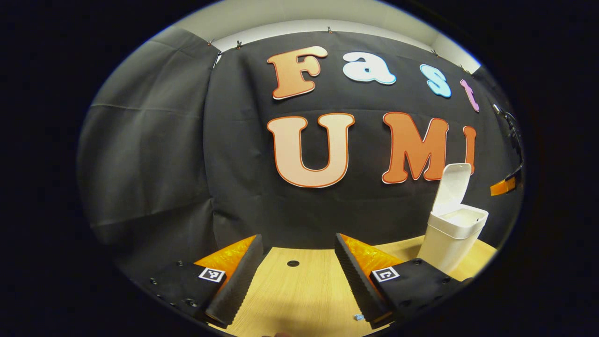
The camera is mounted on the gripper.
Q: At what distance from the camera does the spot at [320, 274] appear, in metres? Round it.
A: 0.46 m.
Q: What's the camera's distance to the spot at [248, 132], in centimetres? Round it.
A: 63 cm.
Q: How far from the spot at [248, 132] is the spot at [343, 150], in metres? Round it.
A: 0.42 m.
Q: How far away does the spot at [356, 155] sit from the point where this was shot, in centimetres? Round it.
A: 52 cm.
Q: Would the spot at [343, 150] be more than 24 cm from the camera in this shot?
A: Yes.
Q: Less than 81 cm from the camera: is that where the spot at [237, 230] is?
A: Yes.
